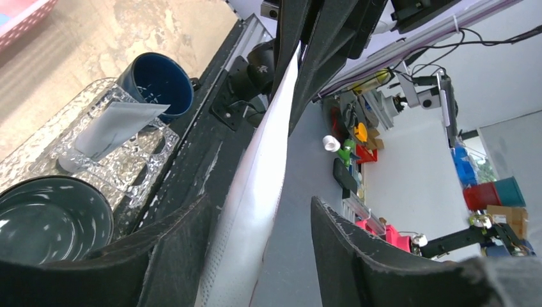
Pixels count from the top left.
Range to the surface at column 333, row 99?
approximately 927 millimetres
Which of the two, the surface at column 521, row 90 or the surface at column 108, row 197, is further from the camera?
the surface at column 521, row 90
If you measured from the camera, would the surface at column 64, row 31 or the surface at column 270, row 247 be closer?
the surface at column 64, row 31
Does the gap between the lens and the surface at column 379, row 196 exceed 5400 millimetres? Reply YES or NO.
NO
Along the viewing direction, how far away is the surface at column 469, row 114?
approximately 2724 millimetres
